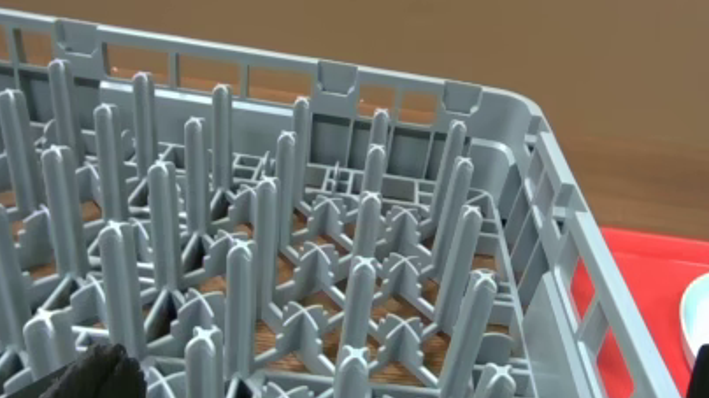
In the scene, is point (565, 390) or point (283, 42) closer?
point (565, 390)

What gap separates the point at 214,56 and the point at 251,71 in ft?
0.148

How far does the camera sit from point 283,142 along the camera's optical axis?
0.332 metres

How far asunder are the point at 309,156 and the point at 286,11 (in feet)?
0.635

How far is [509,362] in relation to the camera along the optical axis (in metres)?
0.306

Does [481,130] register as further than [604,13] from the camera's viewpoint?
No

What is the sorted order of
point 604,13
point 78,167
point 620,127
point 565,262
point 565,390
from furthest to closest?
point 620,127, point 604,13, point 78,167, point 565,262, point 565,390

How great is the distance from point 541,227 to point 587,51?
1.063ft

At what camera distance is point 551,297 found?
0.966ft

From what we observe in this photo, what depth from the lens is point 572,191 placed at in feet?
1.003

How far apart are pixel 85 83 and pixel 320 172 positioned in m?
0.182

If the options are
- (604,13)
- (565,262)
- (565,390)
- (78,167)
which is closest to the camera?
(565,390)

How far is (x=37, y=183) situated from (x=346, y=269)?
188mm

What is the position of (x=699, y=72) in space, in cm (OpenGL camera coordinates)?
(37.5, 13.7, -57.5)

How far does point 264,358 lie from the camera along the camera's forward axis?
0.294 m

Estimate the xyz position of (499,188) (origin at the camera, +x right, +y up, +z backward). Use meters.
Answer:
(0.114, 0.008, -0.437)

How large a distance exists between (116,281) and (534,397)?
208 millimetres

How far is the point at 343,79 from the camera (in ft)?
1.381

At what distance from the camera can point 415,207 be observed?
427 mm

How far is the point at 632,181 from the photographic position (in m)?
0.529

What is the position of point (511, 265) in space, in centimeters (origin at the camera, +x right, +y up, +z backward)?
(10.7, -4.5, -38.0)

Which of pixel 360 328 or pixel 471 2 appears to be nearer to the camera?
pixel 360 328

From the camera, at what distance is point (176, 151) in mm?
446
